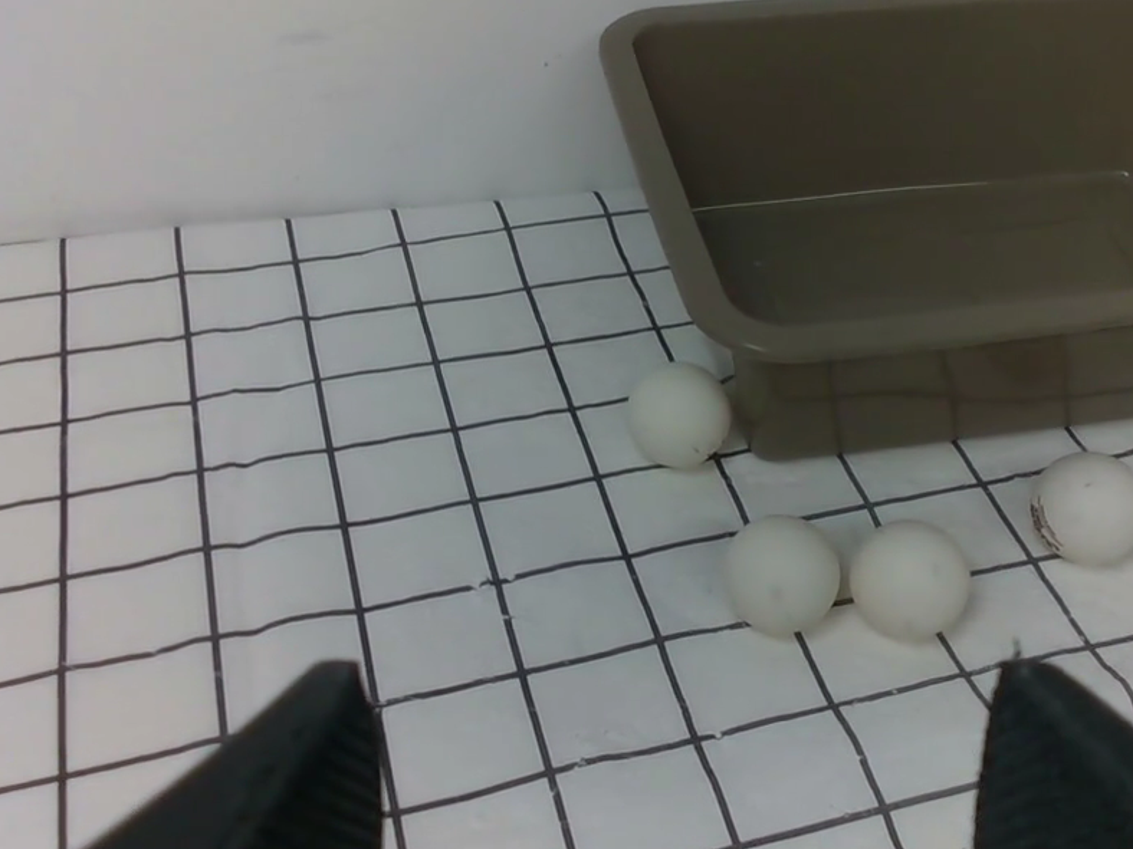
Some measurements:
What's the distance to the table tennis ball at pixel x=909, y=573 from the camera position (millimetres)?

Approx. 435 mm

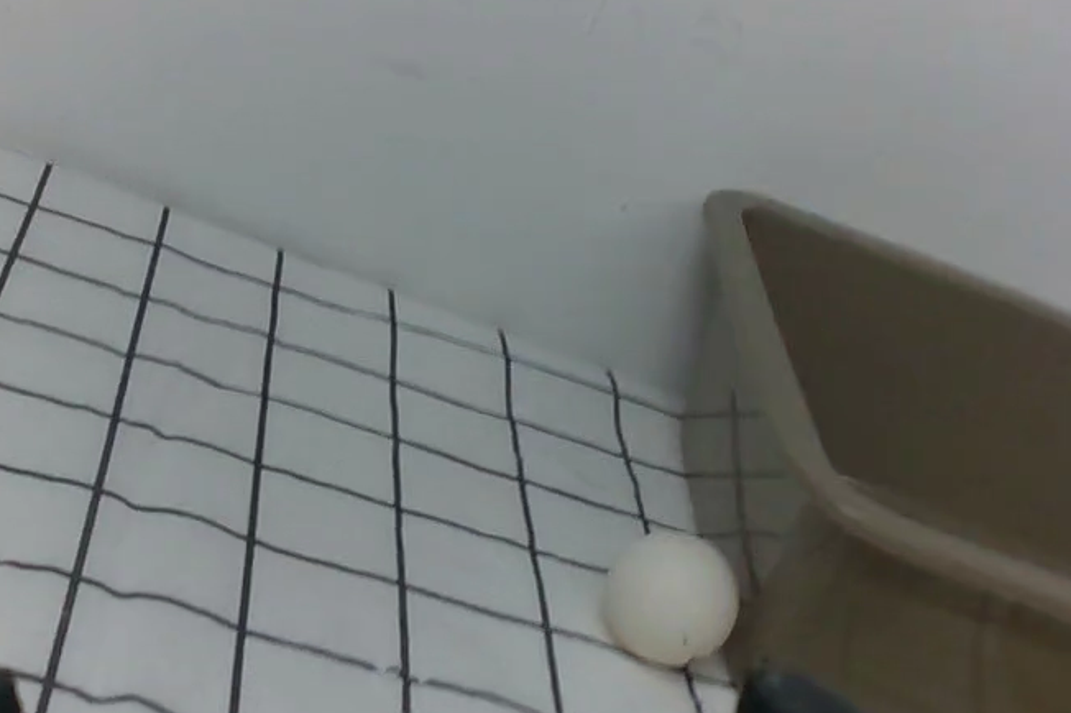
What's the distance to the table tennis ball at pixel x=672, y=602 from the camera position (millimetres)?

Approx. 446 mm

